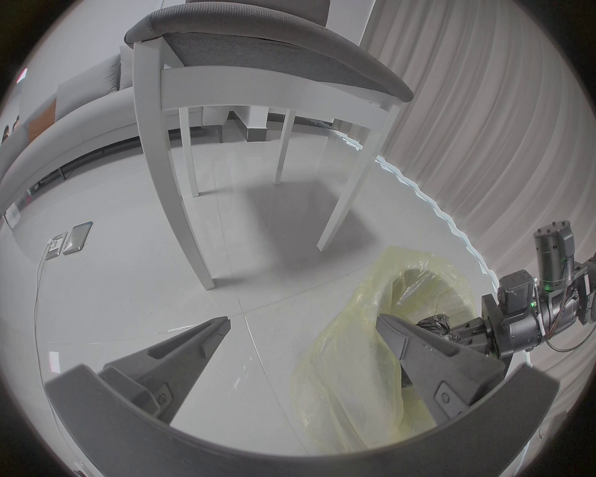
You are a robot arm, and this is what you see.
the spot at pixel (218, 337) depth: 7.8 centimetres.
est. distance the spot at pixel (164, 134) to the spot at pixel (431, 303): 42.5 centimetres.
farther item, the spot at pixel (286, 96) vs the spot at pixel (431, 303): The spot at pixel (431, 303).
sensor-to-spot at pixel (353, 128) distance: 155.4 centimetres.
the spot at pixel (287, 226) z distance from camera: 52.8 centimetres.
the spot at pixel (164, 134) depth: 10.2 centimetres.
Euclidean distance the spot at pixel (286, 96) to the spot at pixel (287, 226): 40.9 centimetres.
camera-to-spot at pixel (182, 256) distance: 37.2 centimetres.
